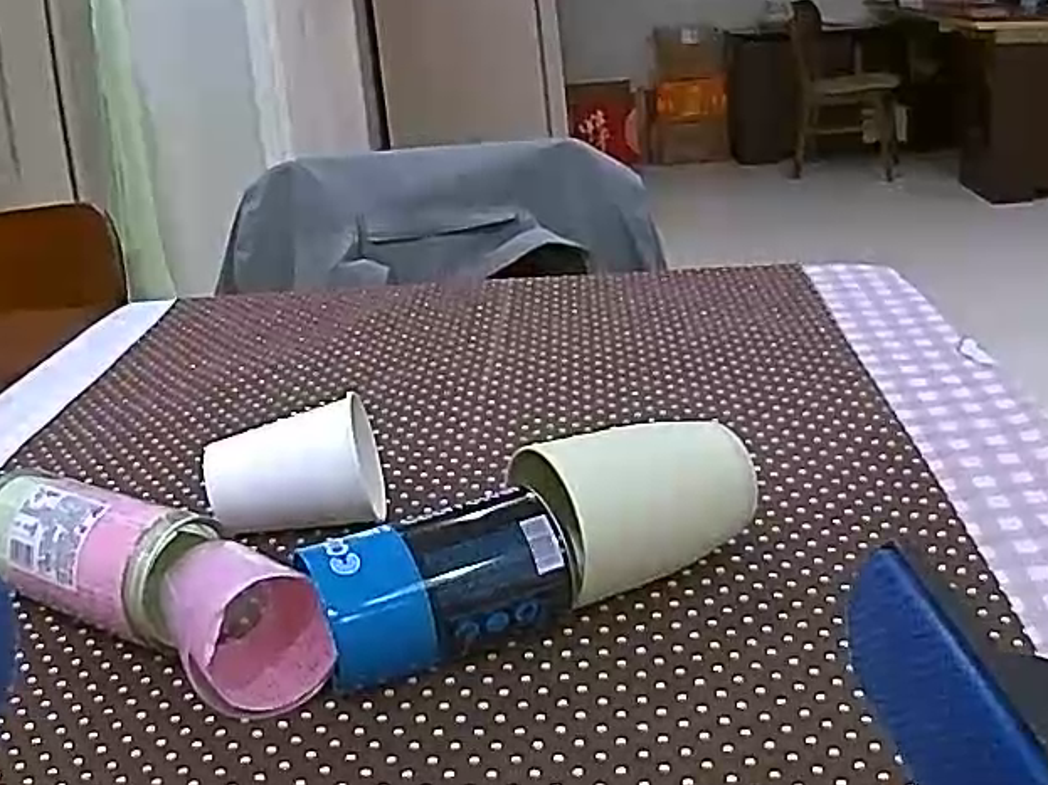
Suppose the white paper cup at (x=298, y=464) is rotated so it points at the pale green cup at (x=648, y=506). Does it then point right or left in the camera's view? right
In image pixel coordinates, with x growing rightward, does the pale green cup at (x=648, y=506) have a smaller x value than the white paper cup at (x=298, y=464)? no
